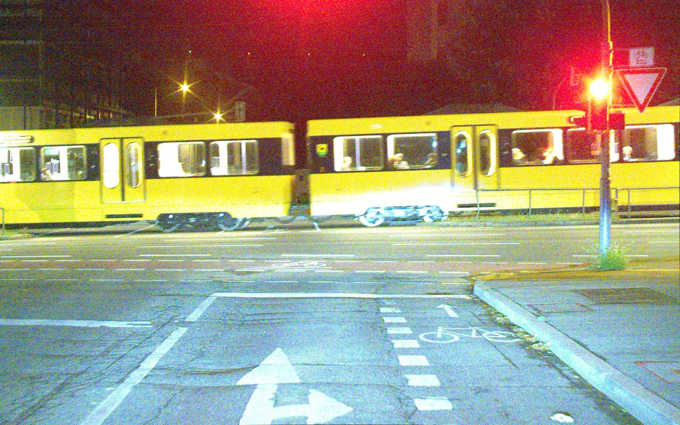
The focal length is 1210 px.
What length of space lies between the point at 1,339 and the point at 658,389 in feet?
20.0

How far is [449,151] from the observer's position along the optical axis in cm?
3765

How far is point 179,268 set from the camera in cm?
2091

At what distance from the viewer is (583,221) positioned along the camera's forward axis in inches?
1352

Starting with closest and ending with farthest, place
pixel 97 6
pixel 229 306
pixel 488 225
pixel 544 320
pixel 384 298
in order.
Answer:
pixel 544 320 < pixel 229 306 < pixel 384 298 < pixel 488 225 < pixel 97 6

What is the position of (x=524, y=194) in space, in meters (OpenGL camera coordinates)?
(5.77, 0.42, -37.49)

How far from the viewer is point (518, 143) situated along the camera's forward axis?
37.4m

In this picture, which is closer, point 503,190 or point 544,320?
point 544,320

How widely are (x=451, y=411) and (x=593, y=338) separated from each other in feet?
9.66

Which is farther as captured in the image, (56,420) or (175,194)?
(175,194)

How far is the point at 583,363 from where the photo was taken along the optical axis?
976 centimetres

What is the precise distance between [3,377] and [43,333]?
254cm

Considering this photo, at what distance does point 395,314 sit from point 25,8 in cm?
6649

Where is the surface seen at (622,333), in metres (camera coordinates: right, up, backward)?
(2.57, -1.12, -10.98)

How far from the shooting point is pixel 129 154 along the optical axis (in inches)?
1539

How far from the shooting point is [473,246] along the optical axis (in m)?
27.4

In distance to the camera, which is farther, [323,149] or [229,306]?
[323,149]

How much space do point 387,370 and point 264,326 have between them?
3.20 metres

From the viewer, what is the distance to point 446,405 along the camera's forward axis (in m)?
8.18

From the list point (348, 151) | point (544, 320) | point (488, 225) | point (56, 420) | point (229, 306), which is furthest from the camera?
point (348, 151)

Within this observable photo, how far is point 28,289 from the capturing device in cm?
1663

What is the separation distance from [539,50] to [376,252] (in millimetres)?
41300

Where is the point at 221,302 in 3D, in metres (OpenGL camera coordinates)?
(-1.43, -1.15, -14.93)
